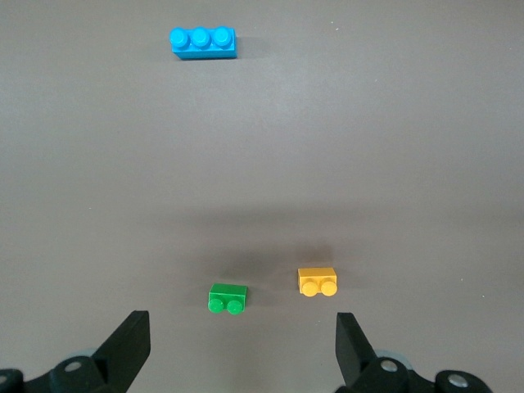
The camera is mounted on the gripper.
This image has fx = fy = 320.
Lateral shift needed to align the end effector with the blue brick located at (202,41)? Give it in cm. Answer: left: 8.0 centimeters
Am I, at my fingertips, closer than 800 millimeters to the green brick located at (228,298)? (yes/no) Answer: yes
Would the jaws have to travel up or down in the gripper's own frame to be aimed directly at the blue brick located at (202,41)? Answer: up
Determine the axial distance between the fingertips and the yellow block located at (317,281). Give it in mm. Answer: around 358 millimeters
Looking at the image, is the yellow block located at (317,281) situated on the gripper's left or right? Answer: right
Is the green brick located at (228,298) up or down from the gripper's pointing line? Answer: down
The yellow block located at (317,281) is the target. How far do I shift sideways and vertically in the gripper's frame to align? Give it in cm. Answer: right: 9.8 centimeters, down: 10.5 centimeters
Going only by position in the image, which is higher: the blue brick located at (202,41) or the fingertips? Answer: the blue brick located at (202,41)
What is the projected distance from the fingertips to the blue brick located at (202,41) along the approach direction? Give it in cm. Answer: around 31.7 centimeters
